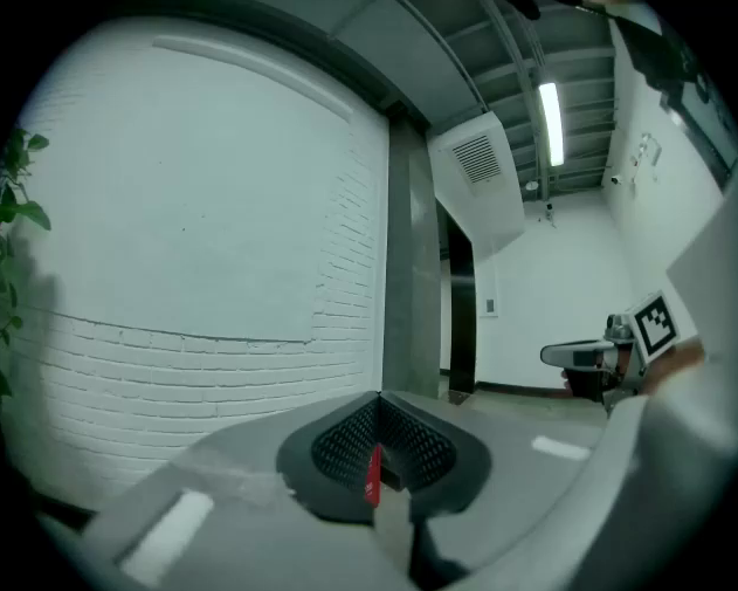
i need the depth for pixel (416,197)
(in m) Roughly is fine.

~1.08 m.

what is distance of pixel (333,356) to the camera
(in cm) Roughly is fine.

~86 cm.

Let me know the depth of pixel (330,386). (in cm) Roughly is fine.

~84 cm.

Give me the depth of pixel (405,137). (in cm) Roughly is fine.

~113 cm.

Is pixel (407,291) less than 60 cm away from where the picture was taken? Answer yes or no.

No.

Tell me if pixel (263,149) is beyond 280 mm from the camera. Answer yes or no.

Yes.

